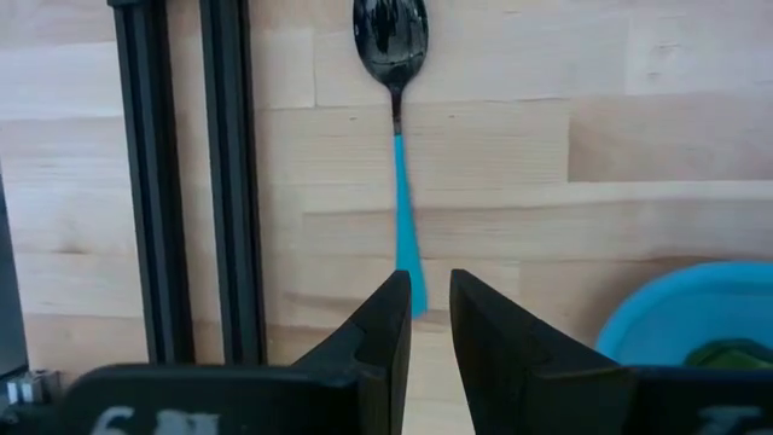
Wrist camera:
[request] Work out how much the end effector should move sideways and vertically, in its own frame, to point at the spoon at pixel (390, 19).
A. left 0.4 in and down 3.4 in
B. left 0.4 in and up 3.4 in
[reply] B
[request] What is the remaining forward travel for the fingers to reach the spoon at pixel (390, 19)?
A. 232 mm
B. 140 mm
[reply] B
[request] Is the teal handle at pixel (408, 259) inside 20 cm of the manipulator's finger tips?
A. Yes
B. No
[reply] A
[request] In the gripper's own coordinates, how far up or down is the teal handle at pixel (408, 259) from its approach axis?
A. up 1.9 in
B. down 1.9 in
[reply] B
